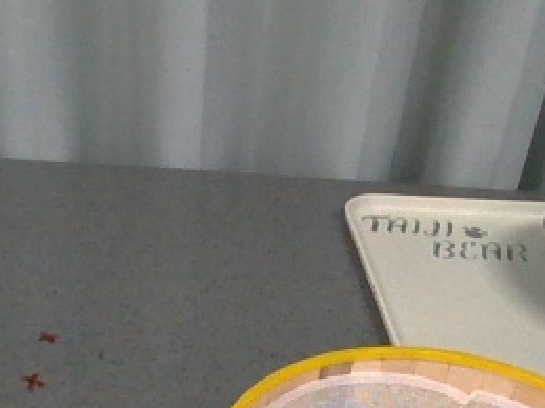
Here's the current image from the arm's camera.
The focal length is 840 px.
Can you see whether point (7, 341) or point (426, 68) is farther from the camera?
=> point (426, 68)
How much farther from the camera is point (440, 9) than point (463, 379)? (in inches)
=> 13.0 inches
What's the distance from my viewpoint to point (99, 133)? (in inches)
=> 31.9 inches
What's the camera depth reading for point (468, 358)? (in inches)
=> 17.9 inches
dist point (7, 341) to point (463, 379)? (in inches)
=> 11.0 inches
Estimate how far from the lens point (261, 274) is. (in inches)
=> 25.2 inches
